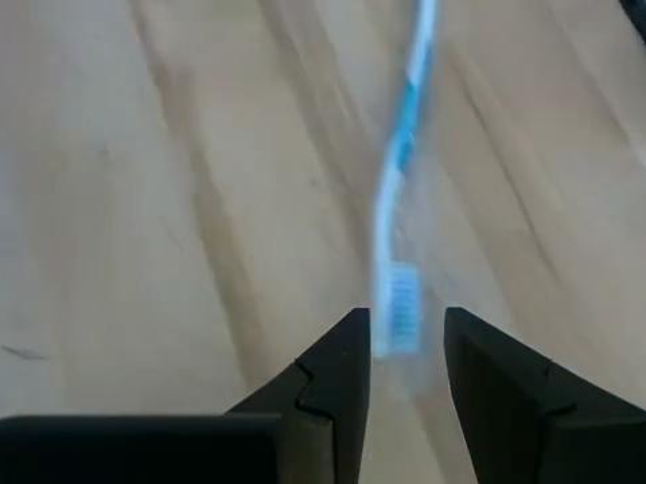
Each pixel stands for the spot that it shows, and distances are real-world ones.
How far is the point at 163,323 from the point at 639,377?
0.17m

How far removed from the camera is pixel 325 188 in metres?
0.16

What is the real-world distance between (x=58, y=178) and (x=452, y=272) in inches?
5.32

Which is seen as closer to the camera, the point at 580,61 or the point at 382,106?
the point at 382,106

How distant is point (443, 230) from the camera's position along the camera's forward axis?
15.7 cm

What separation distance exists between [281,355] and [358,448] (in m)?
0.06

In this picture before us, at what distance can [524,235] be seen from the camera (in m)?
0.16

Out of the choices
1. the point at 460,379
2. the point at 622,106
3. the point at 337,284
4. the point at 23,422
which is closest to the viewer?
the point at 23,422

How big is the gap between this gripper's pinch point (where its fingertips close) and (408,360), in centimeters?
3.8

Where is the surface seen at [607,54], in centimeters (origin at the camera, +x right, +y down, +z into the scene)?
(13.9, -9.2, 19.9)

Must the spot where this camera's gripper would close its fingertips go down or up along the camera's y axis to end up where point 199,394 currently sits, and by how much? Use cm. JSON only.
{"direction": "down", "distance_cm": 2.5}

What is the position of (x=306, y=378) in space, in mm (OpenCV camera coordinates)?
(-3, 22, 69)

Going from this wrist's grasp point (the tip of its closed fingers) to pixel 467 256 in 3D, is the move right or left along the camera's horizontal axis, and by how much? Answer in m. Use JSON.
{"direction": "right", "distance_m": 0.032}

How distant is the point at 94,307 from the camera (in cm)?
13.6

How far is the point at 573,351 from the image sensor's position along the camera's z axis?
14.7 cm

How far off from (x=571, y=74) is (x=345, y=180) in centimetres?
12.4

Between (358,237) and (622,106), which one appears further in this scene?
(622,106)

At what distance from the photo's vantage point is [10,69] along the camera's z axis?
0.16 meters

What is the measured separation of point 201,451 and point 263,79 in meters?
0.16

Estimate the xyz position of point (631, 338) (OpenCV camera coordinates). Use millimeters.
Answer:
(116, 36, 151)

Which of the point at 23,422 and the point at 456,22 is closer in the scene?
the point at 23,422

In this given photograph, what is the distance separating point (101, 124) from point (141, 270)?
55 mm

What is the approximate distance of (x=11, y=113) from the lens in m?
0.15

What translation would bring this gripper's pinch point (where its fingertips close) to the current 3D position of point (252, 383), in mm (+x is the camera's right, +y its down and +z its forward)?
(-42, 23, 26)

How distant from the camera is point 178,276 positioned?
0.466 ft

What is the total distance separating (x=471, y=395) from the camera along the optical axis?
8.3 cm

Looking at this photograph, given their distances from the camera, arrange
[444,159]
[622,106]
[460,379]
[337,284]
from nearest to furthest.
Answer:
1. [460,379]
2. [337,284]
3. [444,159]
4. [622,106]
